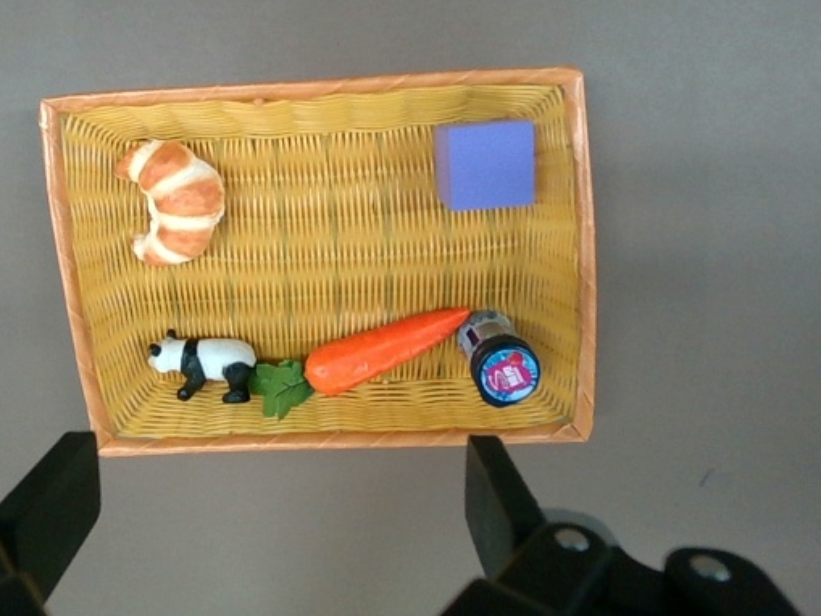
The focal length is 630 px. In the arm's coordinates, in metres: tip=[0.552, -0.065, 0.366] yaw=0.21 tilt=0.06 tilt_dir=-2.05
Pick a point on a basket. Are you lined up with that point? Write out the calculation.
Basket: at (336, 244)
Spot straight below the gripper: (325, 252)
Error right in the image ≈ 0.010 m
Error up in the image ≈ 0.007 m
Image right, in the arm's axes = (cos(yaw), sin(yaw)) = (cos(0.21), sin(0.21)) = (0.978, 0.208)
Image up, in the arm's axes = (-sin(yaw), cos(yaw)) = (-0.208, 0.978)
Move = error right × image right + error up × image up = 0.010 × (0.978, 0.208) + 0.007 × (-0.208, 0.978) = (0.008, 0.009) m
New position = tip + move = (0.552, -0.065) + (0.008, 0.009) = (0.560, -0.056) m
Length of the move = √(0.008² + 0.009²) = 0.012 m
Lined up (within 0.02 m)? 0.012 < 0.02, so yes
